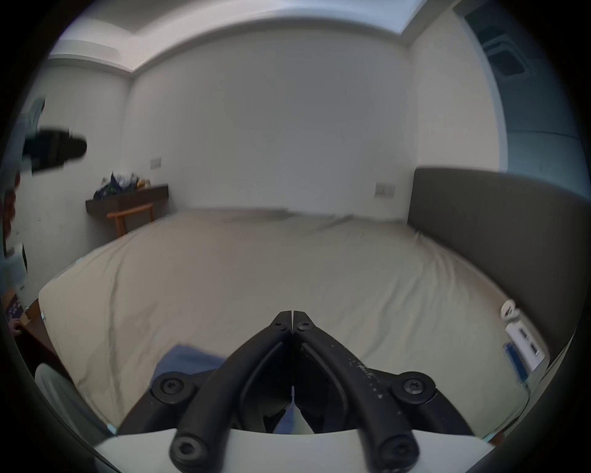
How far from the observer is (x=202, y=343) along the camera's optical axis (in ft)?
0.91

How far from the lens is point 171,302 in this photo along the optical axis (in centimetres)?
36.5

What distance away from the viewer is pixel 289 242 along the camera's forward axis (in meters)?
0.80

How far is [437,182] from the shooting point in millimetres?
875

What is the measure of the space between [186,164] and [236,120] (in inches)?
23.74

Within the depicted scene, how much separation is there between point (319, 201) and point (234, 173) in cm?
73.3

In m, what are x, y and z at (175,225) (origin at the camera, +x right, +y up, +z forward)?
(-0.772, 0.072, 0.948)

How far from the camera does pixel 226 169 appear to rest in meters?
1.31

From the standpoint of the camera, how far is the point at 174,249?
0.65 metres

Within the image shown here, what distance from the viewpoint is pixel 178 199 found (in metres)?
1.43

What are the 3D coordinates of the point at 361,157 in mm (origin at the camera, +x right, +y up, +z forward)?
(511, 619, 1216)

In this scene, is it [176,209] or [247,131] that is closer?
[247,131]

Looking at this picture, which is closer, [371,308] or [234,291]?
[371,308]

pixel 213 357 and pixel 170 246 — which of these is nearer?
pixel 213 357

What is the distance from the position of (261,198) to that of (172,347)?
1256mm

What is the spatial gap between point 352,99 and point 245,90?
870 mm

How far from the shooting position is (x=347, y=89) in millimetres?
1027

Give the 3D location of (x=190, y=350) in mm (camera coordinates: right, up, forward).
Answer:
(-205, -220, 251)

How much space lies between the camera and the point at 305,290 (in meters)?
0.48

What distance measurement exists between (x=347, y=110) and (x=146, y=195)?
1.81 m

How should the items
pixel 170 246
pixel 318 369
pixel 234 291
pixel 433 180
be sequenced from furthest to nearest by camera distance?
pixel 433 180 > pixel 170 246 > pixel 234 291 > pixel 318 369

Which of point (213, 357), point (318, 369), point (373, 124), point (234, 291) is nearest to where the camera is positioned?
point (318, 369)

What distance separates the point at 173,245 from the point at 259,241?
417mm
